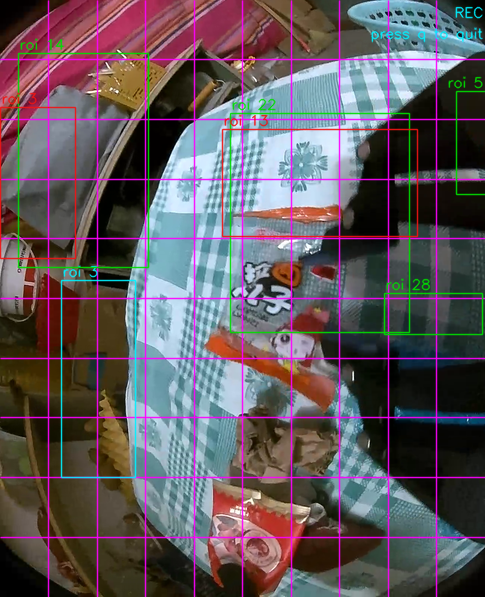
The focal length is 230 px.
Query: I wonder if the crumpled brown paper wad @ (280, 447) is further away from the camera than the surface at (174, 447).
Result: nope
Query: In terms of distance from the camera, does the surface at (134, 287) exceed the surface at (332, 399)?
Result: yep
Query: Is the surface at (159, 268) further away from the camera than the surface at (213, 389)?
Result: yep
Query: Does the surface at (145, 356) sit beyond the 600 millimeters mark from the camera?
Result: nope
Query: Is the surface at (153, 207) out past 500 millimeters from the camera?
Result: nope
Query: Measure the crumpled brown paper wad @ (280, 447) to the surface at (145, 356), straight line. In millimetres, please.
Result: about 199 millimeters
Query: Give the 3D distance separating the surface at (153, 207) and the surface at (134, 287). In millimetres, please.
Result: about 111 millimeters
